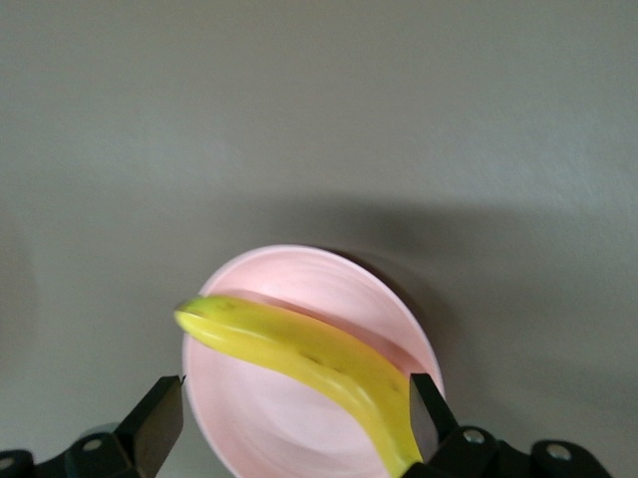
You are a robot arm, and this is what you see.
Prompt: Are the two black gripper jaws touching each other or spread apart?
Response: Spread apart

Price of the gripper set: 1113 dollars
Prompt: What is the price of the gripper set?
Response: 1113 dollars

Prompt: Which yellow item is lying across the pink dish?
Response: A banana

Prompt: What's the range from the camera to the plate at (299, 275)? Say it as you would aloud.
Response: Twenty-eight centimetres.

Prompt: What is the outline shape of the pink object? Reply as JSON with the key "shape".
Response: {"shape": "round"}

